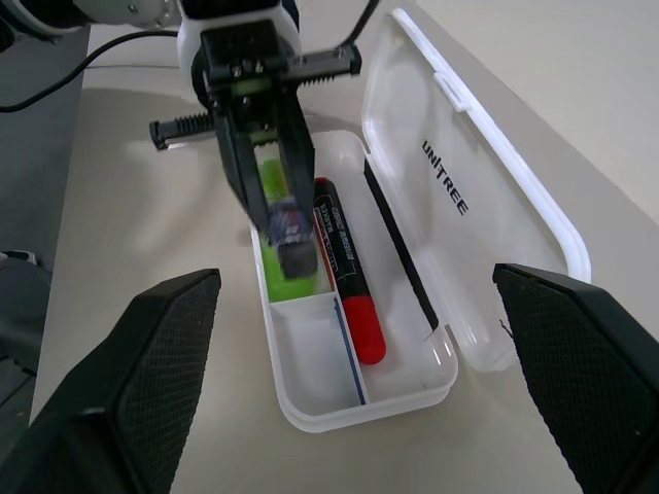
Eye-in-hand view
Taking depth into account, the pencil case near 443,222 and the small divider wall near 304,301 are 8.2cm apart.
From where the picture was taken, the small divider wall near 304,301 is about 21.2cm away.
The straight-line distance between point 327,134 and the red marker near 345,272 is 13.3cm.
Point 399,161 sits 25.0cm from the camera.
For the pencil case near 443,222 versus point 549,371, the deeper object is the pencil case near 443,222.
